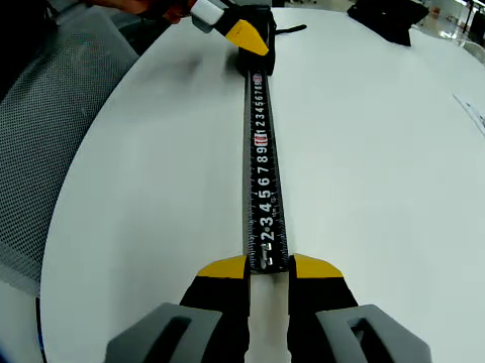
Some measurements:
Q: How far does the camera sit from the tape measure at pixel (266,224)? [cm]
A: 12.4 centimetres
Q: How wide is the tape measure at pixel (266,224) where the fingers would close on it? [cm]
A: 2.2 centimetres
